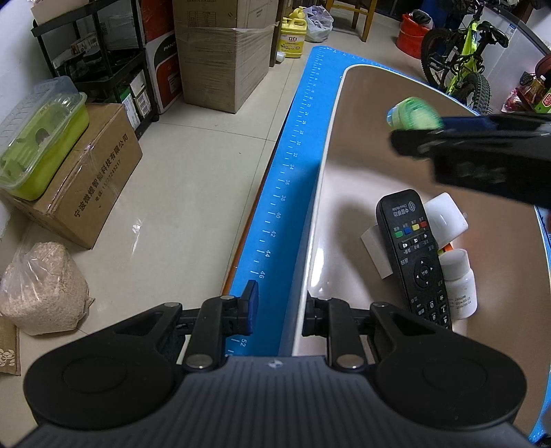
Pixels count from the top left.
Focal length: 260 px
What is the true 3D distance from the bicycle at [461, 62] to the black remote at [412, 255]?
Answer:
102.0 cm.
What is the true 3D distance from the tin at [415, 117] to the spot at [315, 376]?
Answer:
17.3 cm.
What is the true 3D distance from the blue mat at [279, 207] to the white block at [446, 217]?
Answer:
16.4 cm.
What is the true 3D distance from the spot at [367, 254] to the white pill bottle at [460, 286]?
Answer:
9.6 cm.
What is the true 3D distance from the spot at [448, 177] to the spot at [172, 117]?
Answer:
103.2 cm.
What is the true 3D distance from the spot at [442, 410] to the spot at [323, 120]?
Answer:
33.1 cm.
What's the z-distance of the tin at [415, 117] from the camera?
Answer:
15.1 cm.
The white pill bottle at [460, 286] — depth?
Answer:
17.9 cm.
